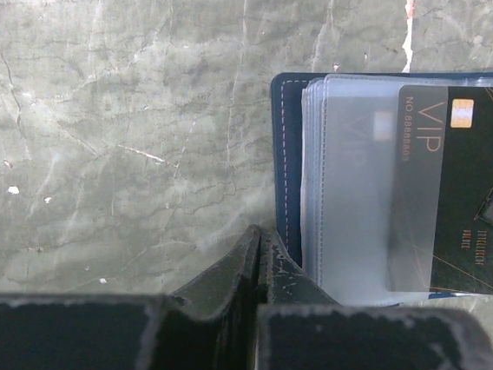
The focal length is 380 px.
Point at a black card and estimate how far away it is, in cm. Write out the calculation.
Position in the image: (461, 124)
Edges: (451, 291), (466, 87)
Span in the image = sqrt((466 - 451)^2 + (291 - 87)^2) = 205 px
Real span ≈ 8.4 cm
Depth = focal length * real span / span in the image = 380 * 8.4 / 205 = 15.6 cm
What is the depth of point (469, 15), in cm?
15.6
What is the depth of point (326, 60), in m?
0.14
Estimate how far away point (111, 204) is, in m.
0.14
